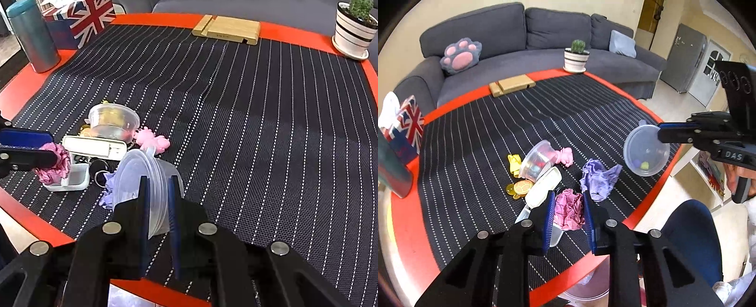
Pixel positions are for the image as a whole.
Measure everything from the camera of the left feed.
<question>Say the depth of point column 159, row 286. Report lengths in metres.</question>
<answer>0.186 metres</answer>
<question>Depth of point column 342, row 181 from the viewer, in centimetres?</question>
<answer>22.9 centimetres</answer>
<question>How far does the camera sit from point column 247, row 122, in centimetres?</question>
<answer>28.5 centimetres</answer>
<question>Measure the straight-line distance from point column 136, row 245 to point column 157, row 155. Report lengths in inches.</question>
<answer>7.6 inches</answer>
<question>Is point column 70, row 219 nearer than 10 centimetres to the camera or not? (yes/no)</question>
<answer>No</answer>
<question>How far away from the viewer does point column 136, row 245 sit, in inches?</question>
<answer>3.0 inches</answer>
